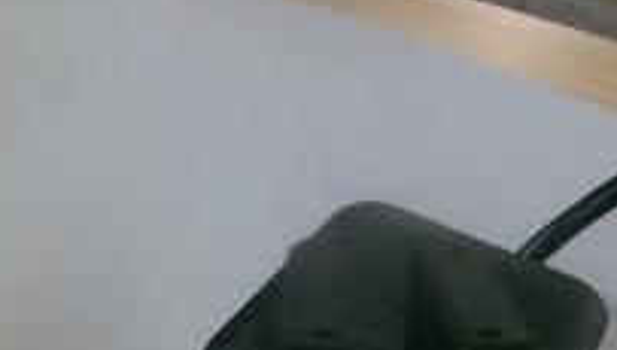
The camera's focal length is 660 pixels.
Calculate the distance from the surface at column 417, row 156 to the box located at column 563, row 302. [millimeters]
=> Somewhere around 134 millimetres.
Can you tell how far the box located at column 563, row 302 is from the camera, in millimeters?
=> Maybe 121 millimetres.
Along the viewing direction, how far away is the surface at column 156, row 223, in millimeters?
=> The surface at column 156, row 223 sits about 229 millimetres away.
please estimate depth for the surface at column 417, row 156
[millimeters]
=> Approximately 251 millimetres.
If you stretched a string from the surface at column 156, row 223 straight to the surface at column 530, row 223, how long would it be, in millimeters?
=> It comes to 127 millimetres.
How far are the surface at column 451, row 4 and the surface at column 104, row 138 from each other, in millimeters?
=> I'd say 226 millimetres.
